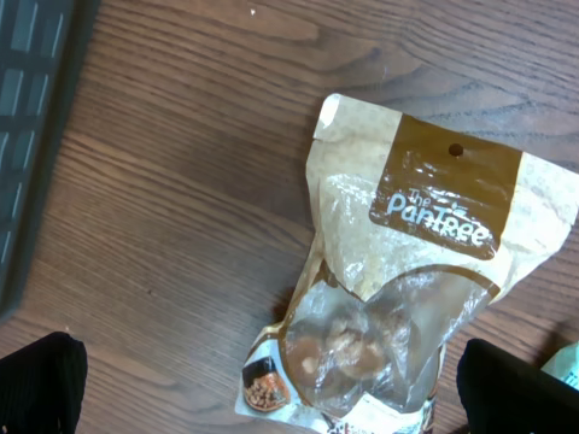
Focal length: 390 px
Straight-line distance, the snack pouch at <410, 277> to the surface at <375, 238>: 31 mm.
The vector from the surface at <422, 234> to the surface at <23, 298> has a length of 323 mm.
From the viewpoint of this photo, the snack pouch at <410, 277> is 234 mm away.
